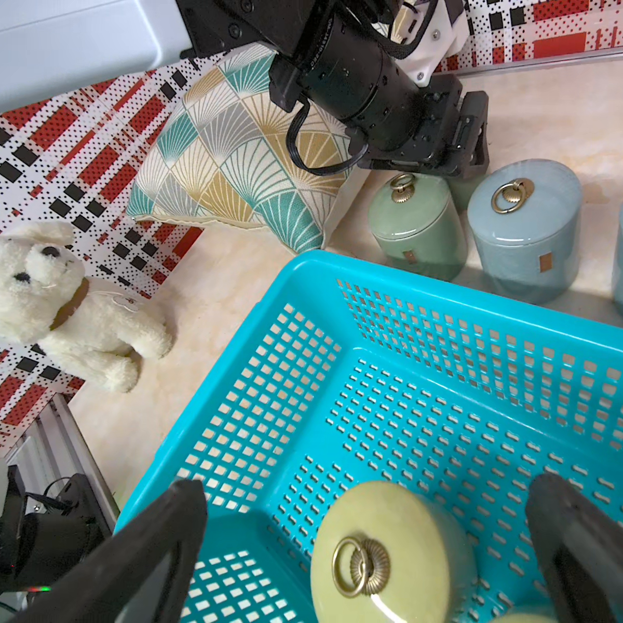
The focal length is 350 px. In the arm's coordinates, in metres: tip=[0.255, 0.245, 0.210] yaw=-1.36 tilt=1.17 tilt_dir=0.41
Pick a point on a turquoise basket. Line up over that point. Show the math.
Turquoise basket: pixel (508, 312)
Spot straight below the gripper: (486, 563)
Gap right in the picture ≈ 0.053 m
Gap up in the picture ≈ 0.105 m
Picture right, in the arm's axes = (cos(yaw), sin(yaw)) = (cos(-1.36), sin(-1.36)) = (0.209, -0.978)
Picture up, in the arm's axes = (-sin(yaw), cos(yaw)) = (0.978, 0.209)
Move = gap right · picture right + gap up · picture up = 0.053 · (0.209, -0.978) + 0.105 · (0.978, 0.209) = (0.114, -0.030) m
Target = tip + move = (0.255, 0.245) + (0.114, -0.030) = (0.369, 0.215) m
Length of the move = √(0.114² + (-0.030)²) = 0.118 m
Lined up before moving (within 0.02 m)? 0.118 ≥ 0.02, so no
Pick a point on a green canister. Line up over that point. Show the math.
Green canister: pixel (417, 232)
Spot straight below the gripper: (486, 563)
Gap right in the picture ≈ 0.002 m
Gap up in the picture ≈ 0.214 m
Picture right, in the arm's axes = (cos(yaw), sin(yaw)) = (cos(-1.36), sin(-1.36)) = (0.209, -0.978)
Picture up, in the arm's axes = (-sin(yaw), cos(yaw)) = (0.978, 0.209)
Move = gap right · picture right + gap up · picture up = 0.002 · (0.209, -0.978) + 0.214 · (0.978, 0.209) = (0.210, 0.043) m
Target = tip + move = (0.255, 0.245) + (0.210, 0.043) = (0.465, 0.288) m
Length of the move = √(0.210² + 0.043²) = 0.214 m
Lined up before moving (within 0.02 m)? 0.214 ≥ 0.02, so no
